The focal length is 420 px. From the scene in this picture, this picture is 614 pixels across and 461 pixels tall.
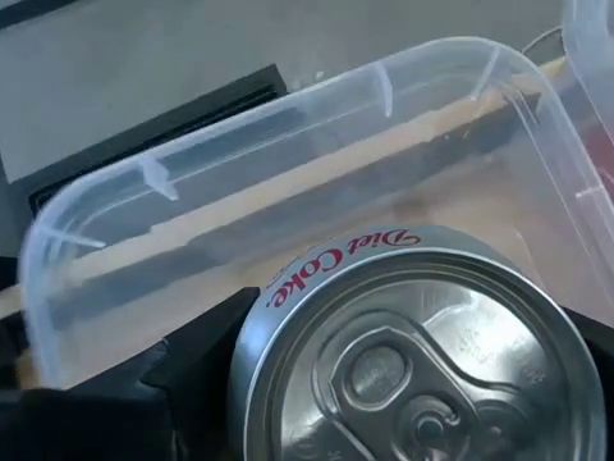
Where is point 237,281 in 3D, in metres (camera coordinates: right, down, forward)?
(-0.045, 0.033, 0.278)

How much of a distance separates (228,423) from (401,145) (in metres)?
0.233

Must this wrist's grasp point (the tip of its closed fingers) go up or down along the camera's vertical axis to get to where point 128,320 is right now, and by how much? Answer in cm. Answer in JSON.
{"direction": "down", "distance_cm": 4.0}

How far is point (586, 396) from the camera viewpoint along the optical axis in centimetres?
6.5

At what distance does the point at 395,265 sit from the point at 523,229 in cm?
22.6

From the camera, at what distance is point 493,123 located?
0.879ft

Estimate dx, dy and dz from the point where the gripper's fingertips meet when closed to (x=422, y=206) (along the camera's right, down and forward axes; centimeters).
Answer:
(5.5, -3.6, 16.1)

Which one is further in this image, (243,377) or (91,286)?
(91,286)

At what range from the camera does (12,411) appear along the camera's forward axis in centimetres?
3.8

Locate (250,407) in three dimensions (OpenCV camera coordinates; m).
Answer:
(-0.009, 0.028, 0.067)

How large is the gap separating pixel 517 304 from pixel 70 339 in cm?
30.0

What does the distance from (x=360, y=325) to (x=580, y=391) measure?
3.9cm

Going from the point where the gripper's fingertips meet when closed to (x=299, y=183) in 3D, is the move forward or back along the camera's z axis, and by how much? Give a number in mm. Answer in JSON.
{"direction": "forward", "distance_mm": 166}

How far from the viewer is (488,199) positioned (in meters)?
0.263

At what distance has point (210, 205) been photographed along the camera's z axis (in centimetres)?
28.0

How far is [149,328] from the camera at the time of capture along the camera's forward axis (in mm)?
284

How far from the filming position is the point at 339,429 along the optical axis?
68 mm

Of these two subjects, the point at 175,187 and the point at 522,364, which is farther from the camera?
the point at 175,187

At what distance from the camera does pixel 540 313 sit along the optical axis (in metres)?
0.068

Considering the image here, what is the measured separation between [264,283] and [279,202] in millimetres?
54

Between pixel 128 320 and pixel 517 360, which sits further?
pixel 128 320

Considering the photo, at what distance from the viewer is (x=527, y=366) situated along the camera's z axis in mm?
67

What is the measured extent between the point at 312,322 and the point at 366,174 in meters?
0.216

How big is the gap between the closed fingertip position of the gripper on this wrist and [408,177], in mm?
180

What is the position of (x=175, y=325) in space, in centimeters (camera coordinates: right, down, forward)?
(-8.5, 6.3, 28.1)
